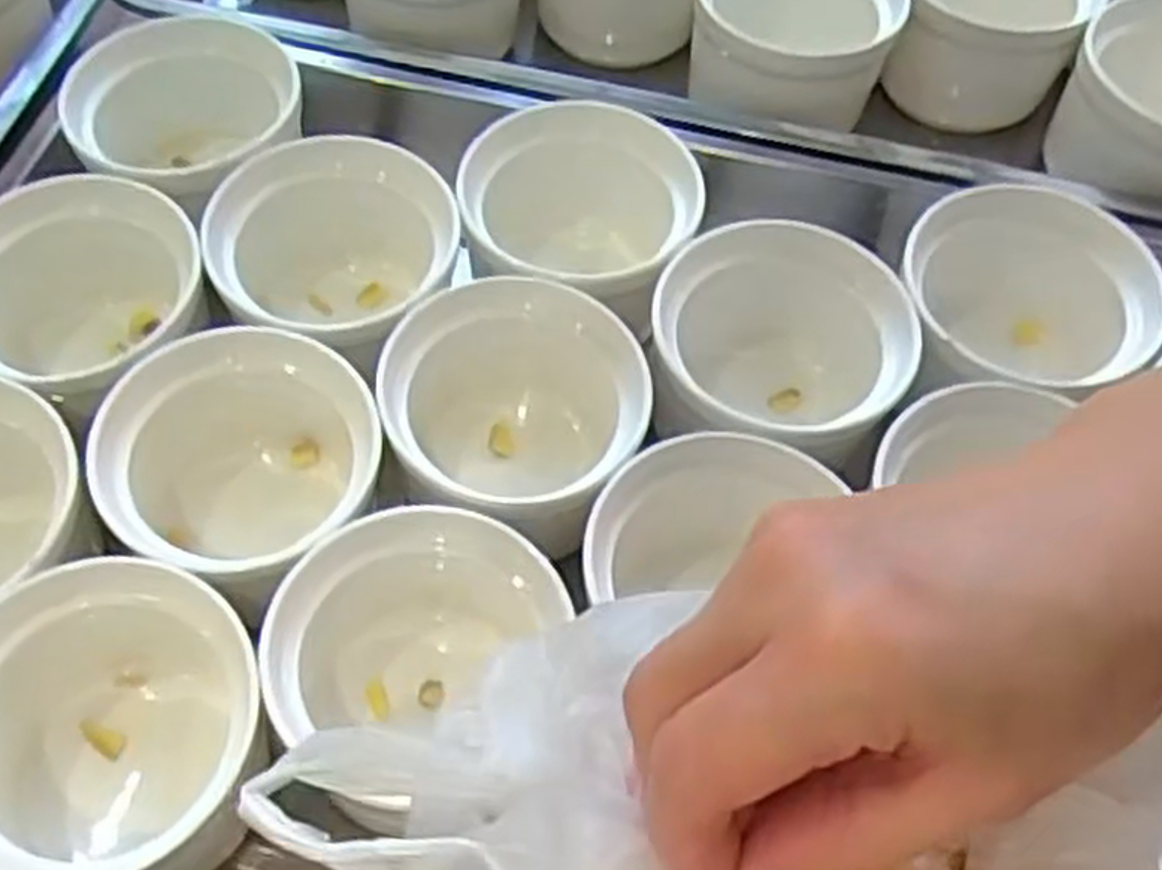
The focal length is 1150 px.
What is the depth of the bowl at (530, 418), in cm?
43.7
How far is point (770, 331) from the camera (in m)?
0.422
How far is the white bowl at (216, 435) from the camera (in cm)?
42.8
